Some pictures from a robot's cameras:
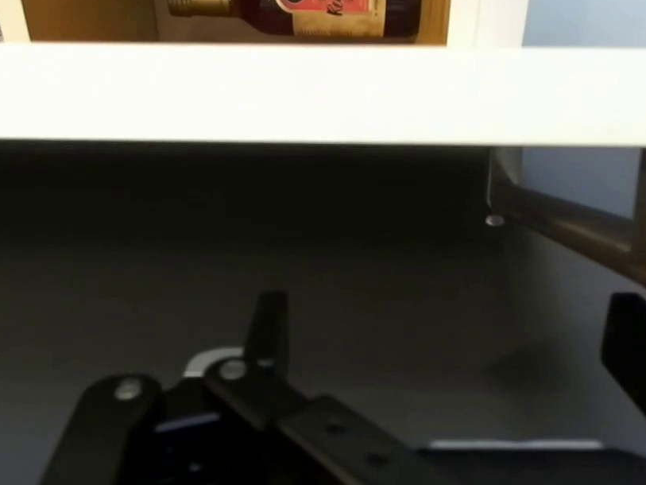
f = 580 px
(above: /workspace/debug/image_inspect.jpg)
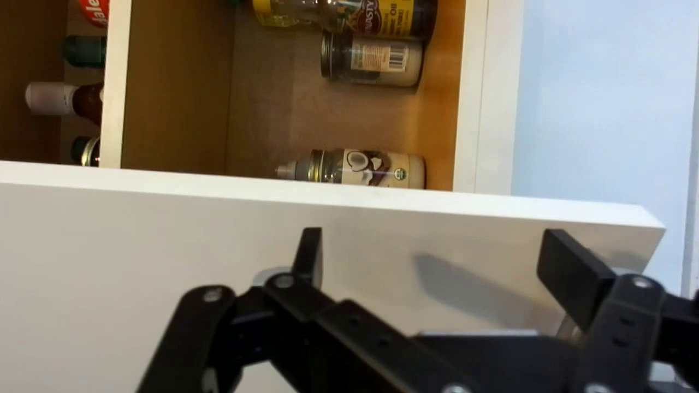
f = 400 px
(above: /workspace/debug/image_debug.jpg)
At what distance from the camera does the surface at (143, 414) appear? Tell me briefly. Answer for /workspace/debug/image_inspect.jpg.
10.1 centimeters.
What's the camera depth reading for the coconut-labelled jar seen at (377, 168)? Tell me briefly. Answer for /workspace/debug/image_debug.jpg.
46.5 centimeters.
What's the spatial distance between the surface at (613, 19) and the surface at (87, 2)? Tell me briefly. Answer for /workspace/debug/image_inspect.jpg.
About 57.7 centimeters.
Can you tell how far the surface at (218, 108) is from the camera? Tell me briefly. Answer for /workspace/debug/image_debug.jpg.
Approximately 56.5 centimeters.
